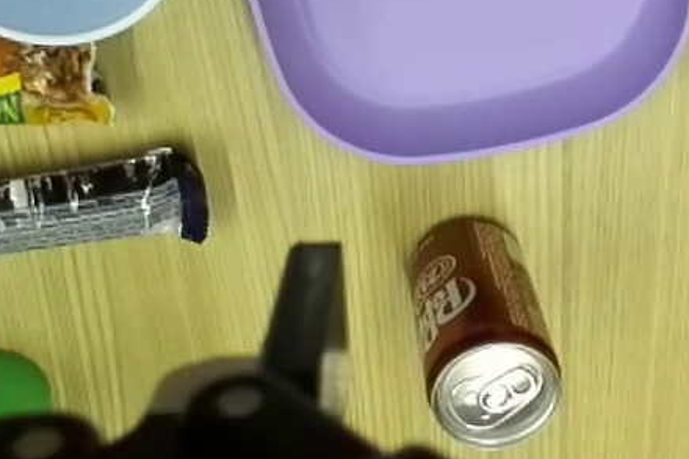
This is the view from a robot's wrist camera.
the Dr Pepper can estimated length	11.2 centimeters
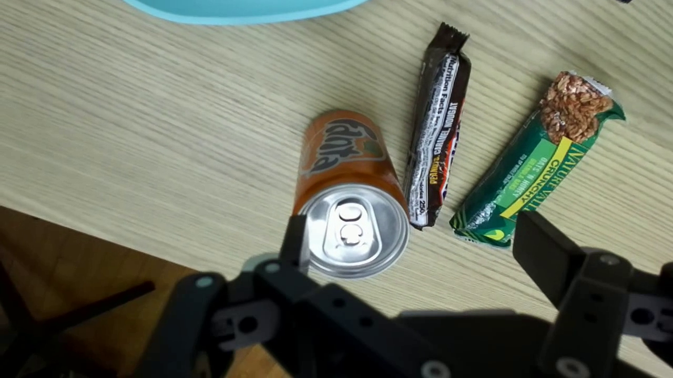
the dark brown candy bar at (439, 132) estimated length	12.9 centimeters
